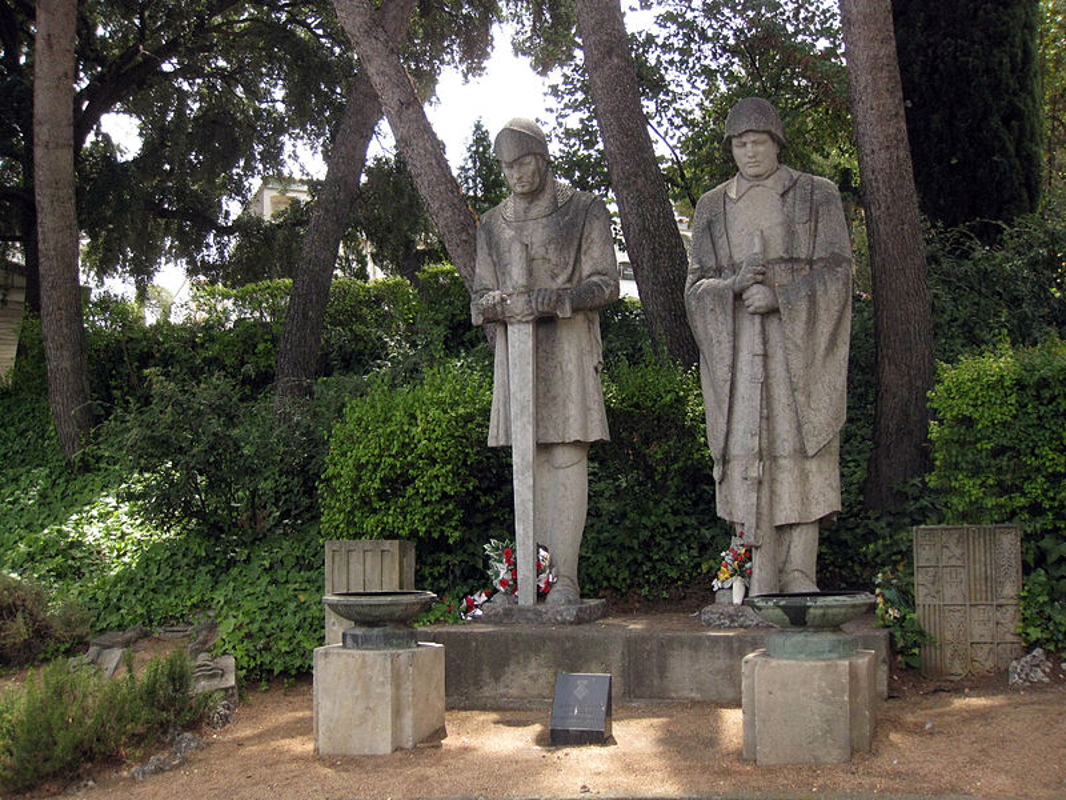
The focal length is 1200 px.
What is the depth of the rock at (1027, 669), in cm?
650.8
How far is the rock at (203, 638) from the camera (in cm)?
862.5
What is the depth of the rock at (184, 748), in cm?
611.7
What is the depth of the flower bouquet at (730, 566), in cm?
708.6
